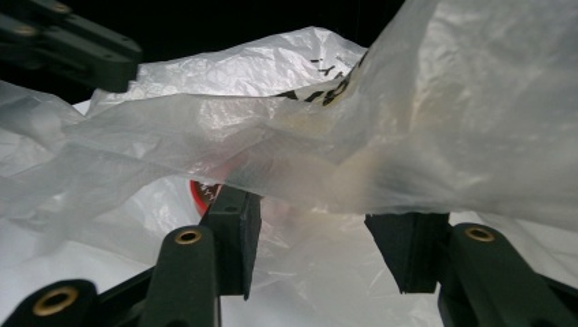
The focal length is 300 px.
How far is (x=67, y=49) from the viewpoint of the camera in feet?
0.516

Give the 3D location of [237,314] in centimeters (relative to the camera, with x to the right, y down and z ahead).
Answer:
(-3.2, 9.7, 18.9)

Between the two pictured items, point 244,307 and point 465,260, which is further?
point 244,307

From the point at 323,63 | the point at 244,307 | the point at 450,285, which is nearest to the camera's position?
the point at 450,285

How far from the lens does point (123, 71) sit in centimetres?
16.8

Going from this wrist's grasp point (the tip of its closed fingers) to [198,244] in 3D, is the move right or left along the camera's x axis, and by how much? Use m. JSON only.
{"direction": "left", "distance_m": 0.029}

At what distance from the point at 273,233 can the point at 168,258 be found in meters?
0.165

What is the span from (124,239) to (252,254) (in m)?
0.175

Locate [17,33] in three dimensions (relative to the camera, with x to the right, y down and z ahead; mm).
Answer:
(-134, -64, 146)

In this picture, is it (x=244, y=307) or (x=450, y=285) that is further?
(x=244, y=307)

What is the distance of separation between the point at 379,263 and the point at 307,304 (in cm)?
5.9

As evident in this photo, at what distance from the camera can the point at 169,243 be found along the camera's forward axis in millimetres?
67

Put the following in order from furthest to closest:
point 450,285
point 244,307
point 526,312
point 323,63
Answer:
point 323,63 > point 244,307 > point 450,285 > point 526,312

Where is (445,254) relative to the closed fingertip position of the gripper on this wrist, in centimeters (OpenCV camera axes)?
(2.8, 1.5, -4.2)

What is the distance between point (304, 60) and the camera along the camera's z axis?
0.938ft

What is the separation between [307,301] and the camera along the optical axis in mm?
194

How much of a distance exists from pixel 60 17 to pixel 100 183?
11.7cm

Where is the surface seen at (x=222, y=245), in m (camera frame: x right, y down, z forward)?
(-0.017, 0.021, 0.075)

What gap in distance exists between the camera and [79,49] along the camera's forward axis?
0.158 meters

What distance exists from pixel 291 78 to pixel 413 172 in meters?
0.231

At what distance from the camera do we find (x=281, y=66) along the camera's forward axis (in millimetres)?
285

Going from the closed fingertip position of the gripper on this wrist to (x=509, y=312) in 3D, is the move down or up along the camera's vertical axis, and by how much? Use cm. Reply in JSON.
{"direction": "down", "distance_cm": 1.8}

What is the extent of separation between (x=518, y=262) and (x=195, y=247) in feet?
0.223

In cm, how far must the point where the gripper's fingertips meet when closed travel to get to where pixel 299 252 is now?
11.9

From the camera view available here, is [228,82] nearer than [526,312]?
No

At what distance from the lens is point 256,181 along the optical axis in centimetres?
9.3

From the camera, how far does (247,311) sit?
0.190 m
